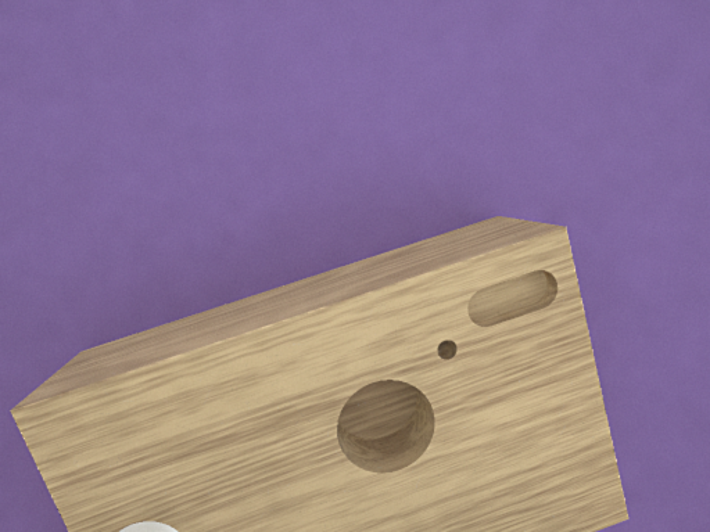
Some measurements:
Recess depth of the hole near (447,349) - 1.0 cm
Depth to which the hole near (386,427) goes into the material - 2.4 cm
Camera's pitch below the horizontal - 78 degrees
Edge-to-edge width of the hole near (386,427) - 3.4 cm
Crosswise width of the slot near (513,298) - 1.4 cm
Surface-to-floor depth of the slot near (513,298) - 0.7 cm
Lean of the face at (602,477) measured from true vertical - 90 degrees
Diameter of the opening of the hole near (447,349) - 0.7 cm
